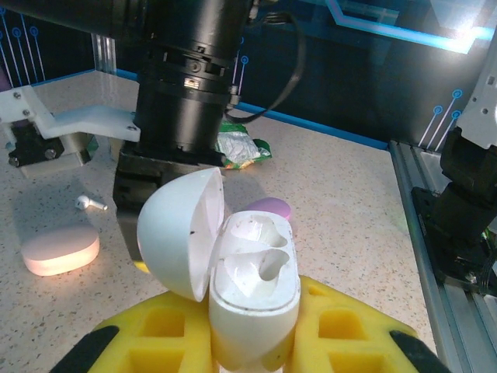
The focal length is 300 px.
Q: check: width of the white charging case at pixel (59, 250) < 5.8cm?
A: Yes
Q: How far off is the white charging case at pixel (59, 250) from whoever took this picture?
A: The white charging case at pixel (59, 250) sits about 25.3cm away.
